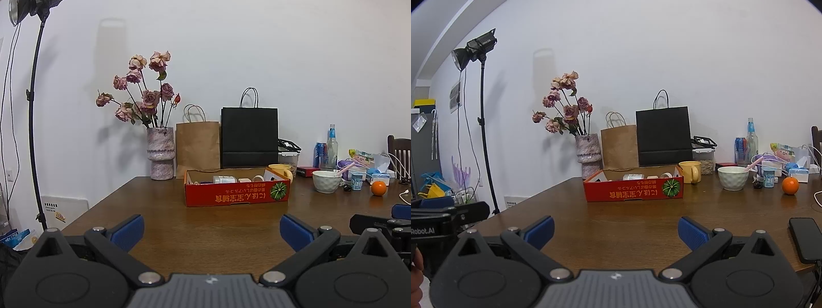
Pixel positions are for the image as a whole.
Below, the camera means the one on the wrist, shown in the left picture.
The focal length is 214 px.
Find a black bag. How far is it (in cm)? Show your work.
Location: (249, 137)
Opposite edges: (220, 128), (278, 127)
Size in the image = √((278 - 220)² + (128 - 127)²) = 58 px
Actual size ≈ 26.3 cm
Depth = focal length × actual size / size in the image = 214 × 26.3 / 58 = 97.0 cm
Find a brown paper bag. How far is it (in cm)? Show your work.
Location: (197, 144)
Opposite edges: (176, 141), (219, 141)
Size in the image = 219 - 176 = 43 px
Actual size ≈ 20.9 cm
Depth = focal length × actual size / size in the image = 214 × 20.9 / 43 = 104.0 cm
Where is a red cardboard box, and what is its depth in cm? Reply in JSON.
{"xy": [237, 194], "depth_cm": 62.8}
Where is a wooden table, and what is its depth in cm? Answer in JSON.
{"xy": [186, 229], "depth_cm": 47.6}
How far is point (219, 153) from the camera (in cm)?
97.2
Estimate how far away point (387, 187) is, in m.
0.71
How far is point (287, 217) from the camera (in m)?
0.13
